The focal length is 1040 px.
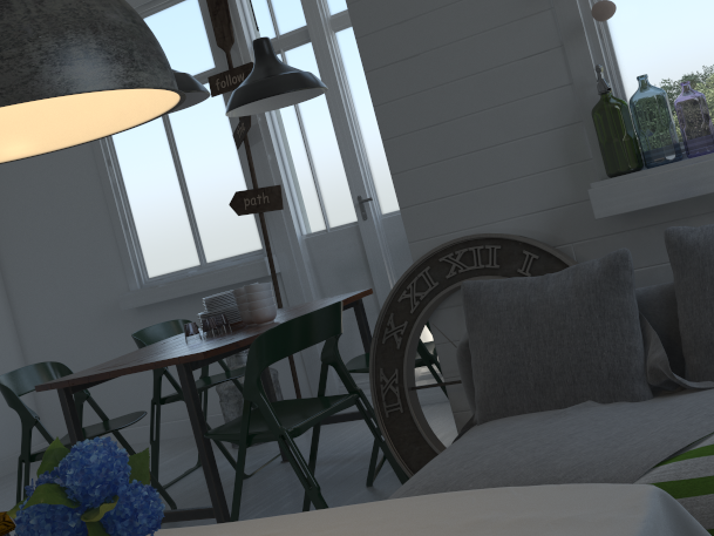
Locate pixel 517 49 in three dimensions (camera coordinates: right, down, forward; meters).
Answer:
(0.62, -0.85, 4.01)

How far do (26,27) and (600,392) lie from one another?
234 cm

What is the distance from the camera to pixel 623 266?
11.2ft

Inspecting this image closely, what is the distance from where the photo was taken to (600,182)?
378 cm

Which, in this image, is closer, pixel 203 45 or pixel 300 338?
pixel 300 338

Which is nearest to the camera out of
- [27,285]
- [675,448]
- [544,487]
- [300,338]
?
[544,487]

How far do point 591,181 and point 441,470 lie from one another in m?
1.41

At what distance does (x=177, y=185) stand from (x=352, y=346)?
6.23 ft

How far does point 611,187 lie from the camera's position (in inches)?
148

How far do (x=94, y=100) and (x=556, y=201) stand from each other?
2.40m

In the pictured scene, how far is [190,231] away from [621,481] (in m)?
5.78

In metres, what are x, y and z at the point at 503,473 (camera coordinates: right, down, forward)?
(0.41, 0.57, 2.93)

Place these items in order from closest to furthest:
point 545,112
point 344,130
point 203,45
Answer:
point 545,112, point 344,130, point 203,45

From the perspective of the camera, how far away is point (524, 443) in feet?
10.1

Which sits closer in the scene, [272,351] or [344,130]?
[272,351]

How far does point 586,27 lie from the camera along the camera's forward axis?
3885 millimetres

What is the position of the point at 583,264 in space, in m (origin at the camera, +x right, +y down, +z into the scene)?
(0.76, -0.01, 3.51)

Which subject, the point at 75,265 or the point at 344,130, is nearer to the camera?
the point at 344,130

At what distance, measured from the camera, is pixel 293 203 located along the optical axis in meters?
7.54

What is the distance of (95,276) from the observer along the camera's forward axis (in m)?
8.55

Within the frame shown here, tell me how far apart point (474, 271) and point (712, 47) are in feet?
4.04

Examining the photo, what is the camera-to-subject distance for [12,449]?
8.85 meters

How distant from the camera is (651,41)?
3.82m
